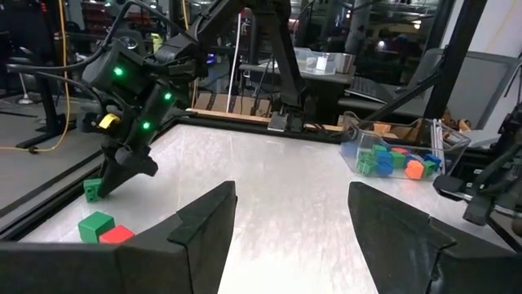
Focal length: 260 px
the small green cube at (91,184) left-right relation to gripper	left
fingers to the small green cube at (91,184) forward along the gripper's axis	28.6 centimeters
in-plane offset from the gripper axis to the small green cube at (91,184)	29.2 centimeters to the left / 14.3 centimeters down
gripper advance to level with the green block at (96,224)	19.6 centimeters
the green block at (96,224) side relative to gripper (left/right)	left
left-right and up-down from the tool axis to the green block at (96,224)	23.3 centimeters to the left / 15.8 centimeters down
